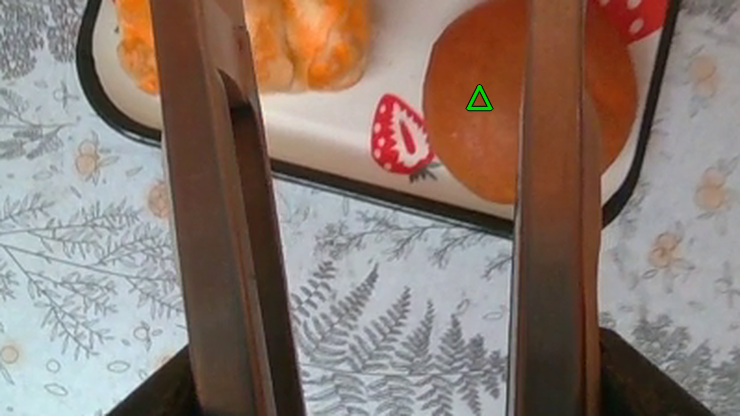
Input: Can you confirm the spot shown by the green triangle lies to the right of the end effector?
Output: yep
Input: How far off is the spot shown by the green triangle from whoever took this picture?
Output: 29.6 centimeters
